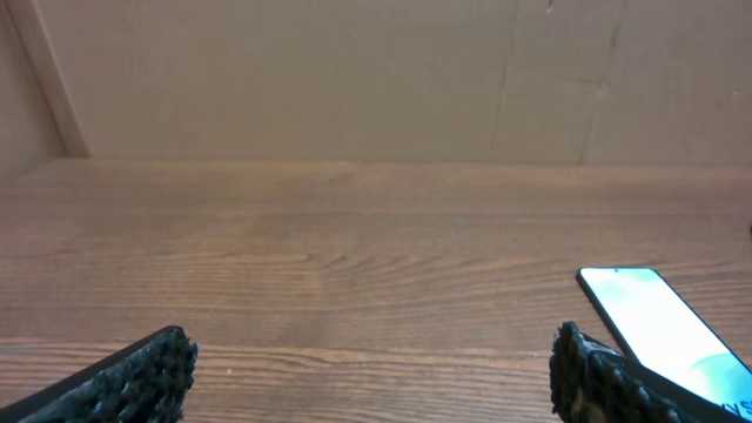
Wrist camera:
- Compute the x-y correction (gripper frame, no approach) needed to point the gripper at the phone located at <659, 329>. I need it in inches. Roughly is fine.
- Right: 9 inches, down: 6 inches.
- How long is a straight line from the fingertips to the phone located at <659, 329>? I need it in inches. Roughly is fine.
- 12 inches.
